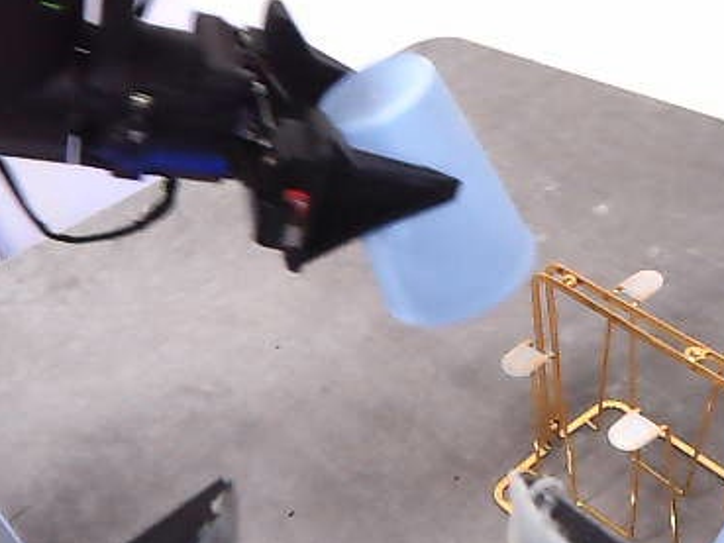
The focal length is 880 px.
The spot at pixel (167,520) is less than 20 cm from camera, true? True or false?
true
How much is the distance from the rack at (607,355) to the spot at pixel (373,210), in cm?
35.0
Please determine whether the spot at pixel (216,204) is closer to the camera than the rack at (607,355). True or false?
false
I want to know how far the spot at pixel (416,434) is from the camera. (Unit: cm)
65.9
